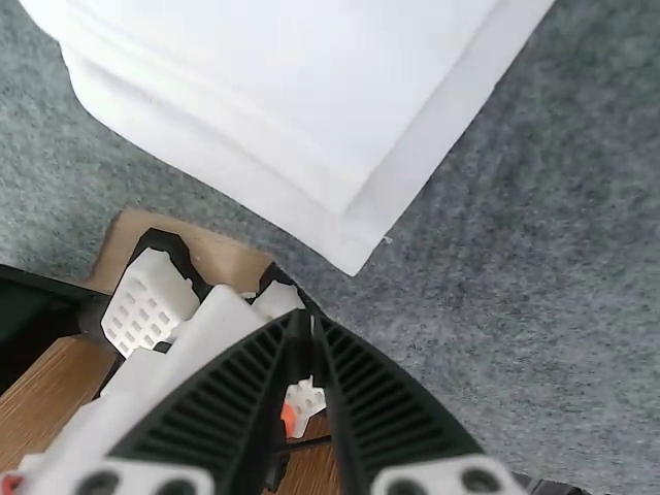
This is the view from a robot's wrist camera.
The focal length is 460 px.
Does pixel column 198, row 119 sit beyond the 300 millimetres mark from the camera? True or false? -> False.
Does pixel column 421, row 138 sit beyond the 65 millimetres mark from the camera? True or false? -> True.
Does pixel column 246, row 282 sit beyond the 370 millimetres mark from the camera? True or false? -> False.
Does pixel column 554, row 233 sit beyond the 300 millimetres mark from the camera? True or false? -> False.
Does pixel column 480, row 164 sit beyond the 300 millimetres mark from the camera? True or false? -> False.
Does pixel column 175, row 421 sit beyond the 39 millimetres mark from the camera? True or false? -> True.
